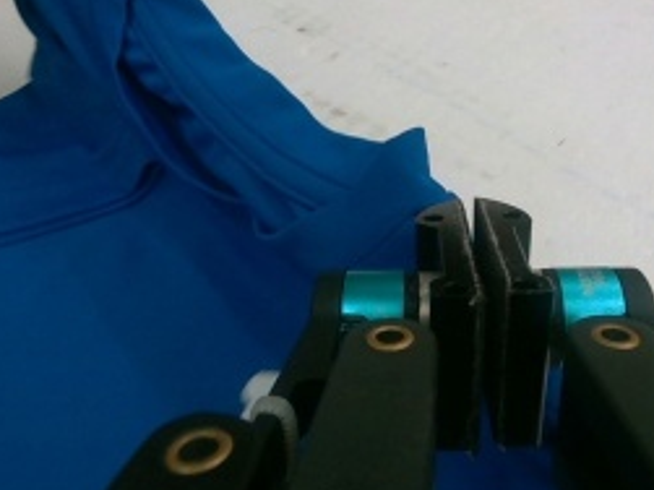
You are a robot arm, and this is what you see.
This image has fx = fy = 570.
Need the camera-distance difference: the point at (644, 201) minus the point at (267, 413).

14 centimeters

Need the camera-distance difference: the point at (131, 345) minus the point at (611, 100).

-5 centimeters

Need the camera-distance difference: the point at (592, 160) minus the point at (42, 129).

-5 centimeters

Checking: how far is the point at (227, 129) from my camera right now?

18 centimeters

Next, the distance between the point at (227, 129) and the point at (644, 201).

16 centimeters

